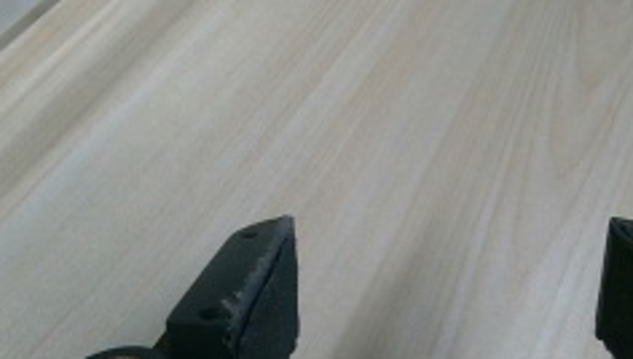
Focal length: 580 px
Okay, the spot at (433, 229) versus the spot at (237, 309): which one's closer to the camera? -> the spot at (237, 309)
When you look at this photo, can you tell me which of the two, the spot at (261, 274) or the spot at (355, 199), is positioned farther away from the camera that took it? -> the spot at (355, 199)
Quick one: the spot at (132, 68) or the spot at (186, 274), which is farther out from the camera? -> the spot at (132, 68)
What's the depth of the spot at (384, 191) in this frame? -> about 6.5 inches
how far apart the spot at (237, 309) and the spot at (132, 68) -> about 4.8 inches
